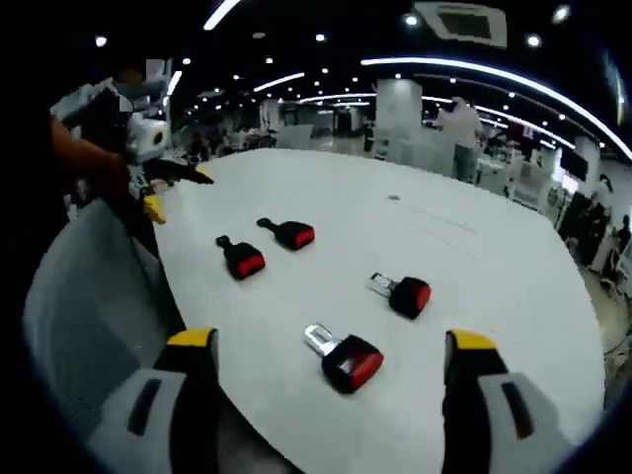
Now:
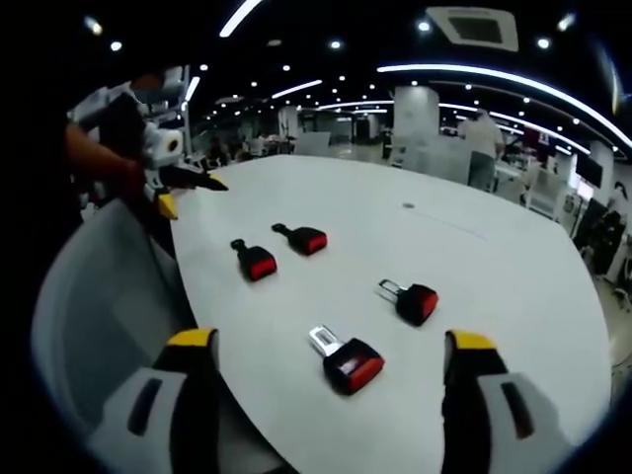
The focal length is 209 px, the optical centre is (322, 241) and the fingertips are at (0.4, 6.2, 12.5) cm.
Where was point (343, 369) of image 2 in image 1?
[343, 368]
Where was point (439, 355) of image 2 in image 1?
[439, 353]
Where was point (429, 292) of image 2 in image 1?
[421, 285]
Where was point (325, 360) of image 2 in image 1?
[324, 360]
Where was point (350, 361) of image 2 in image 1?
[349, 360]
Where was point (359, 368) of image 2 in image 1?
[360, 366]
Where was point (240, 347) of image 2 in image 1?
[234, 347]
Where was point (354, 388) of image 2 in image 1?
[354, 386]
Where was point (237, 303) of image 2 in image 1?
[226, 302]
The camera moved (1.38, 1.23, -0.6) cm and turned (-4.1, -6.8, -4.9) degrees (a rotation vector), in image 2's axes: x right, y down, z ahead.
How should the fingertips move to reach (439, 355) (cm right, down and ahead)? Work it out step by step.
Match in image 1: (439, 353)
Lens distortion: large, but it has little effect on this depth
With the camera's turn undone = (439, 353) rotated by (4.1, 6.8, 4.9) degrees = (459, 353)
Disparity in x = 459 - 439 = 20 px
Pixels from centre = 459 - 322 = 137 px
Depth = (focal length * move right - pixels from centre * move ahead) / disparity = (209 * 1.38 - 137 * (-0.6)) / 20 = (288.42 - (-82.2)) / 20 = 370.62 / 20 = 18.5 cm
Right of the camera: about 13.5 cm
Down from the camera: about 13.0 cm
From the fingertips = (right, down, depth) - fingertips = (13.5, 13.0, 18.5) - (0.4, 6.2, 12.5) = (13.1, 6.8, 6.0) cm
If I closed now, would that point be between the fingertips? no
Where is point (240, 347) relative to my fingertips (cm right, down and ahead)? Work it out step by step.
Match in image 1: (234, 347)
Lens distortion: too large to triangulate
Estimated depth: about 20.9 cm
Right of the camera: about -9.6 cm
Down from the camera: about 12.4 cm
From the fingertips = (right, down, depth) - fingertips = (-9.6, 12.4, 20.9) - (0.4, 6.2, 12.5) = (-10.0, 6.2, 8.4) cm
If I closed now, would that point be between the fingertips? no
